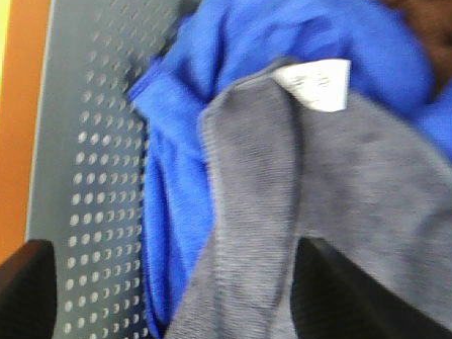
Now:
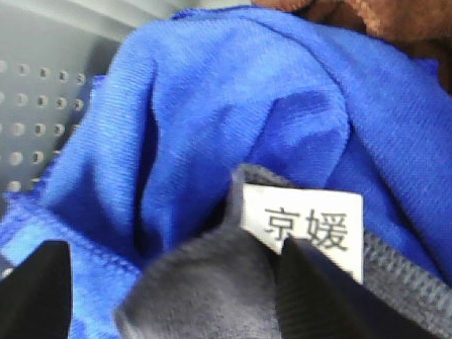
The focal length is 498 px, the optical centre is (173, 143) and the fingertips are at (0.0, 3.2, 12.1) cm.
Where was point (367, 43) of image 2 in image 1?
out of view
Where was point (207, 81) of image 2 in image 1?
[261, 12]
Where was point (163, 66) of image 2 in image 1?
[235, 3]
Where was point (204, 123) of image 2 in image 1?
[259, 36]
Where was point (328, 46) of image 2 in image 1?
out of view
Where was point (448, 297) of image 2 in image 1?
[397, 125]
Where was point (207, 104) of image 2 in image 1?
[261, 25]
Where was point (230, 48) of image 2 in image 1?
out of view
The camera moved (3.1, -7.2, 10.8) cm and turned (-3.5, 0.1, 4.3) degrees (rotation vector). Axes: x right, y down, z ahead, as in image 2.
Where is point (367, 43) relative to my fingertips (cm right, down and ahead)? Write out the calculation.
Same point in image 1: out of view, so can't triangulate
Depth ≈ 16.0 cm
Right of the camera = (x - centre x) × depth / focal length = (367 - 173) × 16.0 / 498 = 6.2 cm
Down from the camera = (y - centre y) × depth / focal length = (43 - 143) × 16.0 / 498 = -3.2 cm
From the fingertips = (right, down, depth) - fingertips = (6.2, -3.2, 16.0) - (0.0, 3.2, 12.1) = (6.2, -6.4, 3.9) cm
Between the fingers? no
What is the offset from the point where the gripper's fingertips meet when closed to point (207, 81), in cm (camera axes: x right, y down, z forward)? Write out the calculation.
Same point in image 1: (261, 12)
Lens distortion: small
With the camera's turn undone = (261, 12) rotated by (3.5, -0.1, -4.3) degrees = (250, -27)
Shift in y = -27 - 81 = -108 px
Pixels from centre = -27 - 143 = -170 px
Depth = (focal length × move down - pixels from centre × move ahead) / shift = (498 × (-7.2) - (-170) × 10.8) / (-108) = (-3585.6 - (-1836)) / (-108) = -1749.6 / (-108) = 16.2 cm
Right of the camera = (x - centre x) × depth / focal length = (207 - 173) × 16.2 / 498 = 1.1 cm
Down from the camera = (y - centre y) × depth / focal length = (81 - 143) × 16.2 / 498 = -2.0 cm
From the fingertips = (right, down, depth) - fingertips = (1.1, -2.0, 16.2) - (0.0, 3.2, 12.1) = (1.1, -5.2, 4.1) cm
Between the fingers? no
